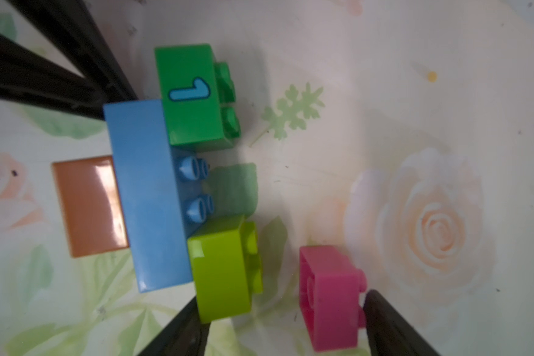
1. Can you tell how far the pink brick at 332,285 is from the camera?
Maybe 8.3 centimetres.
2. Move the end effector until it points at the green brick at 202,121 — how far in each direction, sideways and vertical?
Roughly 3.3 centimetres to the left and 7.2 centimetres up.
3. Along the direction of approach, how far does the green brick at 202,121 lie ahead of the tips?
That'd be 1.5 centimetres.
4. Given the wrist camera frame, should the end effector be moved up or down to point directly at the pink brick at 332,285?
Move the hand up.
